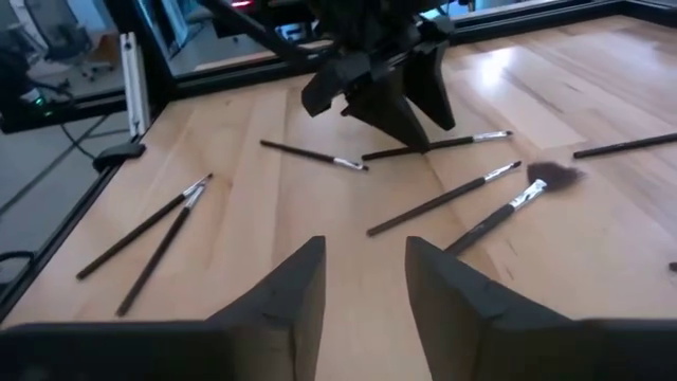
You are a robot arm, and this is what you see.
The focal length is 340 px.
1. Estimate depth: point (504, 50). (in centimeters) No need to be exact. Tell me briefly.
In this image, the depth of point (504, 50) is roughly 49 centimeters.
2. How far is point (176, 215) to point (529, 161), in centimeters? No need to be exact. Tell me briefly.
Point (176, 215) and point (529, 161) sit about 31 centimeters from each other.
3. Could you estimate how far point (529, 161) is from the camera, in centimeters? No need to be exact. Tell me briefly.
Along the camera's viewing axis, point (529, 161) is 28 centimeters out.
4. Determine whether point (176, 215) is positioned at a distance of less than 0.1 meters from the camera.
no
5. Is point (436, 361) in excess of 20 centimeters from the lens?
no
